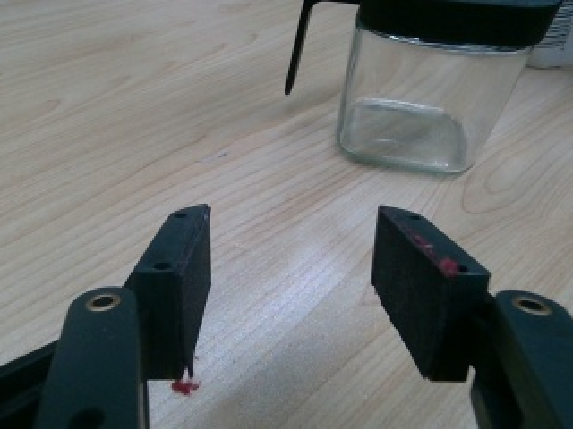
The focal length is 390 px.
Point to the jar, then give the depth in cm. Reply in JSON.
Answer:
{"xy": [430, 99], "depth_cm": 17.6}

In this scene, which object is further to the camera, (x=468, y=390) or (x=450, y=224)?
(x=450, y=224)

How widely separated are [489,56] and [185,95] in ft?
0.564

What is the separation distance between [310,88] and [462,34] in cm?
12.4

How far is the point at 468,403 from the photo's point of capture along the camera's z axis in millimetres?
126

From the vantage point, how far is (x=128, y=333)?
0.192 feet

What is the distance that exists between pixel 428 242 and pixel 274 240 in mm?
91

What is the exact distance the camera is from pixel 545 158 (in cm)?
22.2

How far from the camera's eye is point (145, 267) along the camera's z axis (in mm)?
71

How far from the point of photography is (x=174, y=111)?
0.769 ft

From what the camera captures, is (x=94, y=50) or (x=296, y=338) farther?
(x=94, y=50)

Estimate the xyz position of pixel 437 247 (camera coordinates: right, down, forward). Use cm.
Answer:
(3.1, 0.7, 8.2)

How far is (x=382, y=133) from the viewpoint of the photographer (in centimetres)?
19.3

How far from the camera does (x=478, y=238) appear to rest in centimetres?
17.7

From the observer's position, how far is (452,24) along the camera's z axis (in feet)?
0.495

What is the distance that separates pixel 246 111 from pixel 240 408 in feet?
0.565

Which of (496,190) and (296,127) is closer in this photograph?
(496,190)

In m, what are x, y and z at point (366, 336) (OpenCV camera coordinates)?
(0.028, 0.043, 0.140)
